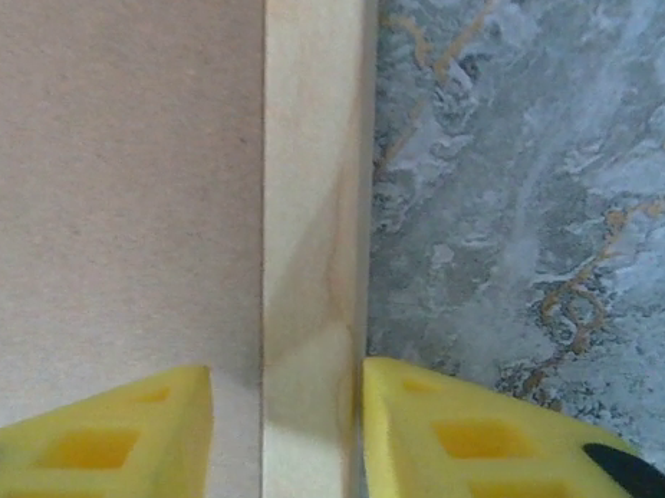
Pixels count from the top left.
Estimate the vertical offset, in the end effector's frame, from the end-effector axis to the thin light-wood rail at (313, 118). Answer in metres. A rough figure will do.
0.04 m up
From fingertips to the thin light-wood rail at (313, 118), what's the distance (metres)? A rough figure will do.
~0.04 m
